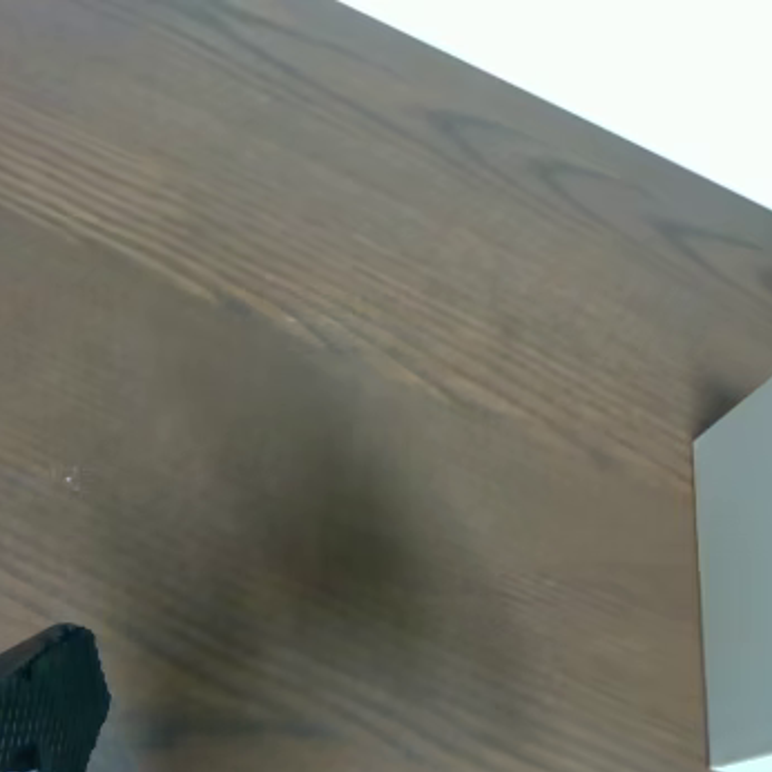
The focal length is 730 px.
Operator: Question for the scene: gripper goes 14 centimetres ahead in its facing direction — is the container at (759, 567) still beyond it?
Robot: yes
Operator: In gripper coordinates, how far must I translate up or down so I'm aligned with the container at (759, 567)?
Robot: 15.8 centimetres down
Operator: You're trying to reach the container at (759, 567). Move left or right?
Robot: right
